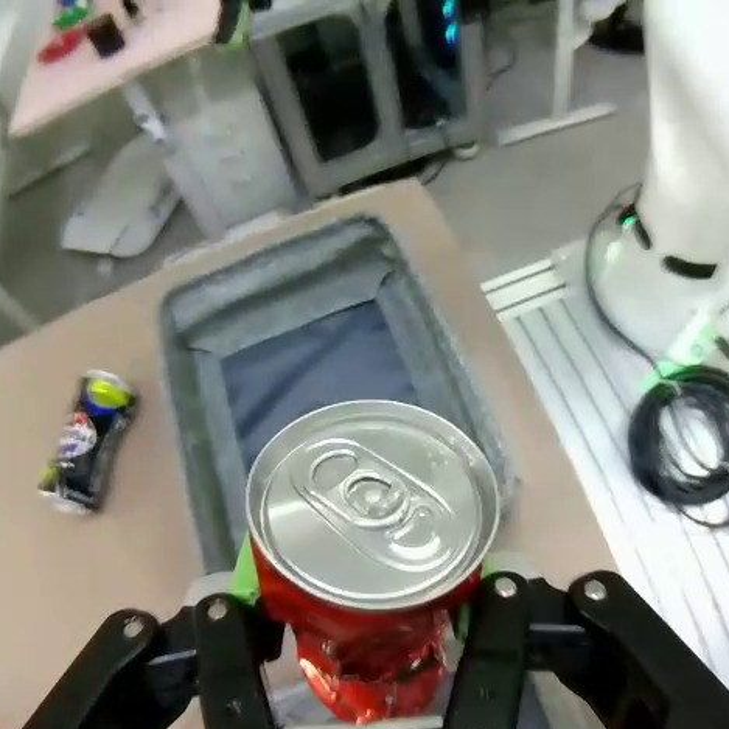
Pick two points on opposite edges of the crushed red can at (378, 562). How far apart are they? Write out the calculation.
Real span ≈ 4.8 cm
Edge pixels: (247, 516), (470, 595)
Span in the image = √((470 - 247)² + (595 - 516)²) = 237 px
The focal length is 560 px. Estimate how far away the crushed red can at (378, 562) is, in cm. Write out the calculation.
Depth = focal length · real span / span in the image = 560 · 4.8 / 237 = 11.3 cm
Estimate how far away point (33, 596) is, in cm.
46.4
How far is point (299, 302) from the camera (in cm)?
52.3
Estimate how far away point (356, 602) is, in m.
0.10
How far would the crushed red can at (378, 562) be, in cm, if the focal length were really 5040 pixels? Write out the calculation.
Depth = focal length · real span / span in the image = 5040 · 4.8 / 237 = 102.1 cm
